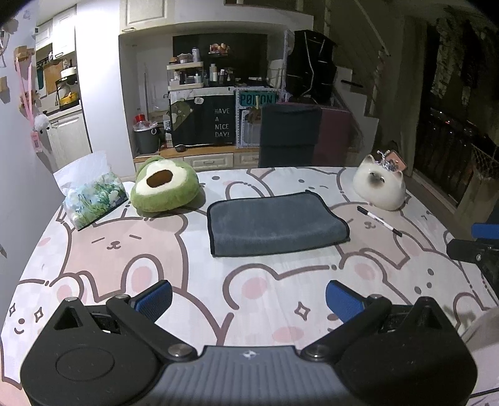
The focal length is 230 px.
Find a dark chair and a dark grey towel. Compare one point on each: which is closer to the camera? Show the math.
Dark chair: at (290, 134), depth ≈ 128.6 cm
Dark grey towel: at (274, 223), depth ≈ 51.6 cm
Depths: 51.6 < 128.6
Answer: dark grey towel
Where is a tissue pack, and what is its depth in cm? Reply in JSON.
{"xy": [93, 197], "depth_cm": 50.7}
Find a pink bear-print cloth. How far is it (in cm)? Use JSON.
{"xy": [130, 250], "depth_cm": 45.3}
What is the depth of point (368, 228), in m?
0.53
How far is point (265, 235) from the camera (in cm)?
48.2
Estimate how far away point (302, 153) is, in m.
1.39
